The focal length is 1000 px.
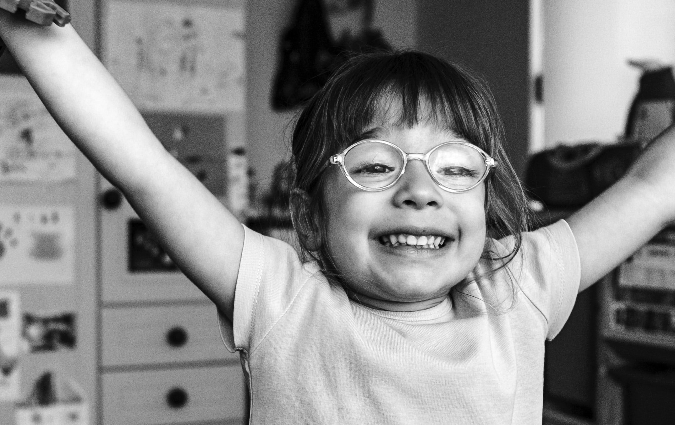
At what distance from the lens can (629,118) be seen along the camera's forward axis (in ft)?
7.21

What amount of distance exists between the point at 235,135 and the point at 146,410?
834 millimetres

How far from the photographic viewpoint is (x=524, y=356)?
2.90ft

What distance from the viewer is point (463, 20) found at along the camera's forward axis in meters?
3.70

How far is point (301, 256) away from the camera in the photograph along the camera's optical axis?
0.91m

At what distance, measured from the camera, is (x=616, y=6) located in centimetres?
241

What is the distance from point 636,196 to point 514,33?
262cm

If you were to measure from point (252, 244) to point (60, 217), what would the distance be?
6.65 ft

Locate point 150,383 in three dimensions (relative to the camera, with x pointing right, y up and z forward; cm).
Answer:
(-53, -49, 282)

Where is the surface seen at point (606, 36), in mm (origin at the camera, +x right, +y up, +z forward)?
(634, 415, 2427)

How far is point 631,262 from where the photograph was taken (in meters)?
2.03

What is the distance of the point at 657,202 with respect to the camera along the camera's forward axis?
924 millimetres

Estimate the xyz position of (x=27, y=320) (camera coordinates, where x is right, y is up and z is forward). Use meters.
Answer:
(-0.84, -0.29, 2.68)

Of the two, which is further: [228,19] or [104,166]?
[228,19]

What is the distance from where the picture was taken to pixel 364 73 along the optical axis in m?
0.89

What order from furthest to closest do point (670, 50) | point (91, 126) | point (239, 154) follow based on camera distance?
1. point (239, 154)
2. point (670, 50)
3. point (91, 126)

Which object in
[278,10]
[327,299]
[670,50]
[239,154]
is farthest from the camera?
[278,10]

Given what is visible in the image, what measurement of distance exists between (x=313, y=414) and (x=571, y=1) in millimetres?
1890

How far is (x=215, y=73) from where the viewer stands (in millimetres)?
2908

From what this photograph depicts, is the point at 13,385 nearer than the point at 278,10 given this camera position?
Yes

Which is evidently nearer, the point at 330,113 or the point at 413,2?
the point at 330,113

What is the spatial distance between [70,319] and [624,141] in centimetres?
154

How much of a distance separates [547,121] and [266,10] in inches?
56.4
